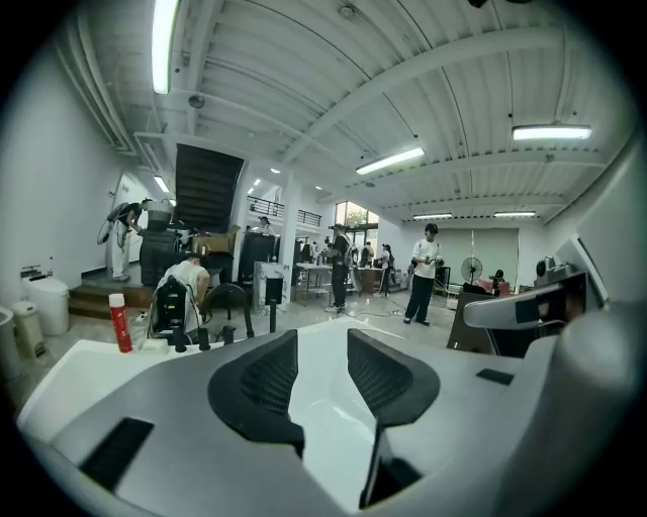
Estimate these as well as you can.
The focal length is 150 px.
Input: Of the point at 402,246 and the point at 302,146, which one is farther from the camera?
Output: the point at 402,246
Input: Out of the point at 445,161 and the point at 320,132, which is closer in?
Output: the point at 320,132
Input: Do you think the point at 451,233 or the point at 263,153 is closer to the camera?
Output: the point at 263,153
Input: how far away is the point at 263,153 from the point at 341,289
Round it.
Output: 4.2 metres
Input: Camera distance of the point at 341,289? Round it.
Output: 4.0 metres
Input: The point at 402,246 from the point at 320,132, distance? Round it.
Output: 7.1 metres
